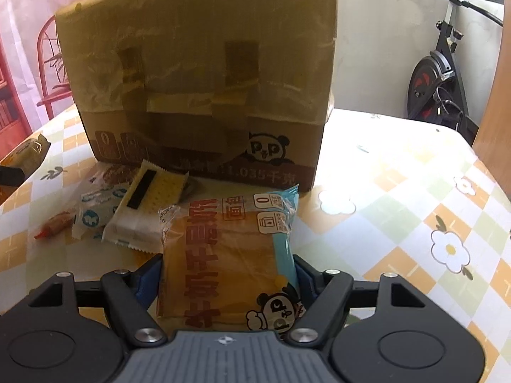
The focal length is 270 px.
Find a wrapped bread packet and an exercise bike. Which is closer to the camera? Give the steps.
Wrapped bread packet: at (227, 260), depth ≈ 12.0 cm
Exercise bike: at (440, 76), depth ≈ 84.0 cm
Depths: 12.0 < 84.0
Closer to the camera: wrapped bread packet
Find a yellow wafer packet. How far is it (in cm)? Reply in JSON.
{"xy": [153, 196], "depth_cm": 23.2}
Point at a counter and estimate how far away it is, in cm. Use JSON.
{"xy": [404, 189], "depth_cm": 26.4}
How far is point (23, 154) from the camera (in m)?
0.204
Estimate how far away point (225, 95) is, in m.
0.220
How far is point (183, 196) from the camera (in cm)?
27.7
